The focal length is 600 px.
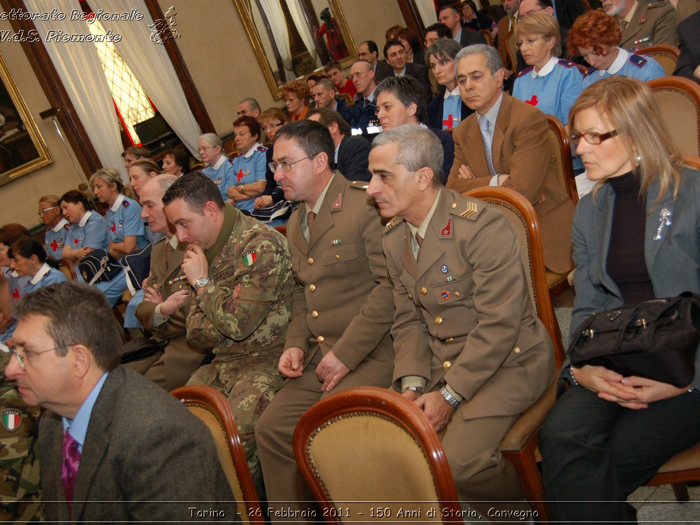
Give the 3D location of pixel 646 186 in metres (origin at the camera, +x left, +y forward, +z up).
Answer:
(-0.88, 1.76, 0.23)

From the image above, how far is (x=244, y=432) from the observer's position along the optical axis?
231 centimetres

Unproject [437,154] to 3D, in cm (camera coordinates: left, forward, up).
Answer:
(-32, 215, 39)

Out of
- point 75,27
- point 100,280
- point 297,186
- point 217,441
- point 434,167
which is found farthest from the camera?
point 75,27

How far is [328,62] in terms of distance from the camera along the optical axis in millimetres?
10043

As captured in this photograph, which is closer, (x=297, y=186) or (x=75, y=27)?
(x=297, y=186)

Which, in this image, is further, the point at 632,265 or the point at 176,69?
the point at 176,69

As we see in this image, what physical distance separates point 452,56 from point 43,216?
176 inches

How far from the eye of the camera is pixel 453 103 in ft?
13.7

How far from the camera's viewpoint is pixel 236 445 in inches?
67.6

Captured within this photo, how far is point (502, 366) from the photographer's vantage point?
6.50 ft

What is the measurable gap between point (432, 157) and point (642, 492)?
136 cm

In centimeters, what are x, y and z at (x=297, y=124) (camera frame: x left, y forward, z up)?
(24, 274, 63)

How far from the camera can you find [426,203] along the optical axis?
6.96ft

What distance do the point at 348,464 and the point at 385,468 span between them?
11 cm

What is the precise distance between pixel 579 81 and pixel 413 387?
7.79 feet

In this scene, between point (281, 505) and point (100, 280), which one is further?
point (100, 280)

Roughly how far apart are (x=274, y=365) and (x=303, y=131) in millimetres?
1046

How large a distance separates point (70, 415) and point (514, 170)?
6.93ft

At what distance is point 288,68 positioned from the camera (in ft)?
31.2

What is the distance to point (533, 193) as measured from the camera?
111 inches

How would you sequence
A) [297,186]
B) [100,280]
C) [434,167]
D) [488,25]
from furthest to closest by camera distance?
[488,25] > [100,280] > [297,186] > [434,167]

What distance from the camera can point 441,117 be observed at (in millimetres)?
4718
